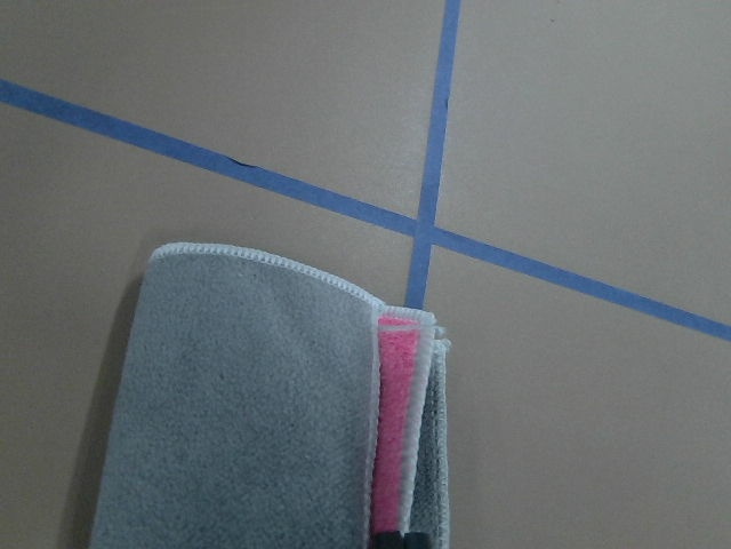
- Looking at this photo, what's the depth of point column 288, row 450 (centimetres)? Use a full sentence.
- The z-distance from the camera to point column 288, row 450 is 18.8 centimetres.
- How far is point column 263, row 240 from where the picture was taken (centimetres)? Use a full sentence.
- Relative to the camera, point column 263, row 240 sits at a depth of 24.2 centimetres.
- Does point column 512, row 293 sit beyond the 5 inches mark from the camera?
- Yes
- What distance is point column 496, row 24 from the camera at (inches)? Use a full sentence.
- From where the picture was taken, point column 496, row 24 is about 13.3 inches away.
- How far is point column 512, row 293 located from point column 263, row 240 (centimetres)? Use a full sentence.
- The segment joining point column 512, row 293 and point column 263, row 240 has a length of 13.3 centimetres.
